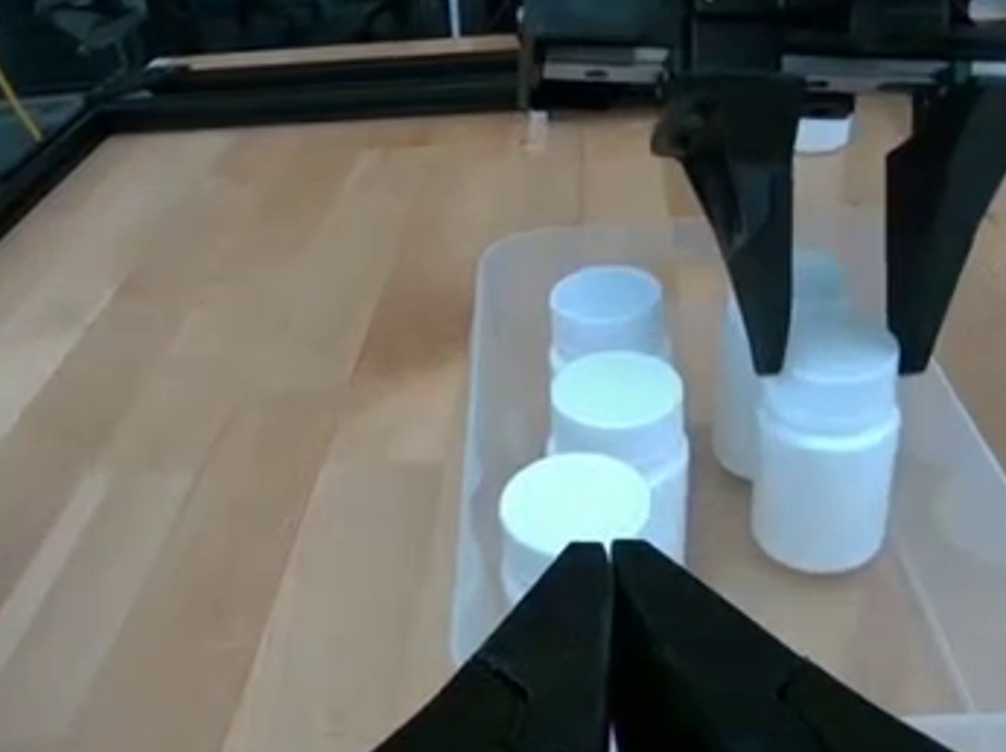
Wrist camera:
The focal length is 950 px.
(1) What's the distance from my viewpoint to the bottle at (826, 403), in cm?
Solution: 26.1 cm, roughly.
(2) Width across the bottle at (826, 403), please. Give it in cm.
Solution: Best guess: 3.8 cm.
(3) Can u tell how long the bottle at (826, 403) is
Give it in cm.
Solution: close to 8.1 cm
